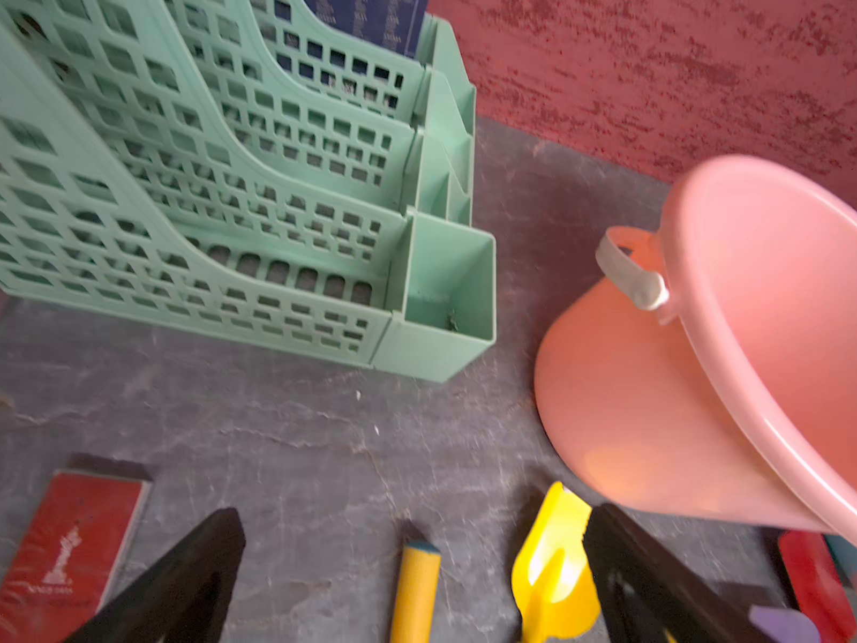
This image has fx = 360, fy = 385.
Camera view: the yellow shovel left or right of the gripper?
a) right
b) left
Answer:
a) right
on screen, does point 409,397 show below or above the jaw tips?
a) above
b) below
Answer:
a) above
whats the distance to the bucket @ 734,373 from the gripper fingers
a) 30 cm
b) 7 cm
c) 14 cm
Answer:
c) 14 cm
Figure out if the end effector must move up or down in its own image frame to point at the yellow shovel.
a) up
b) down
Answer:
b) down
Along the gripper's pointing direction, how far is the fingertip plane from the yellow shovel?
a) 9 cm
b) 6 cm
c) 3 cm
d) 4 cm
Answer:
a) 9 cm
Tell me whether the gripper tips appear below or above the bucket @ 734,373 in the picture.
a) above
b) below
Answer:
b) below
